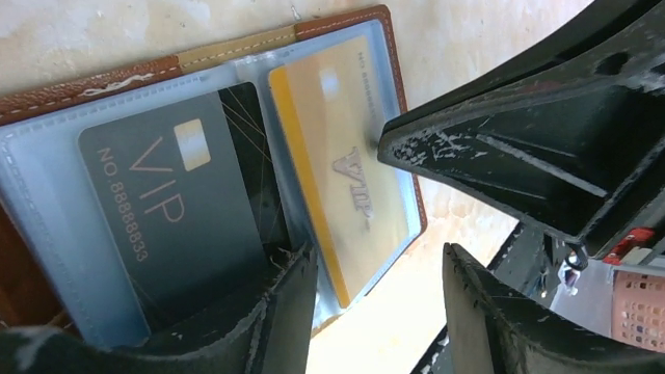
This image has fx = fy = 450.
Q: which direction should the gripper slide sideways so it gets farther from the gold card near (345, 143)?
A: right
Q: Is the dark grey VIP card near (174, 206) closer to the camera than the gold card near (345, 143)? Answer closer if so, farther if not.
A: closer
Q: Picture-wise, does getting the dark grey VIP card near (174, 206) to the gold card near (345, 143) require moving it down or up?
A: up
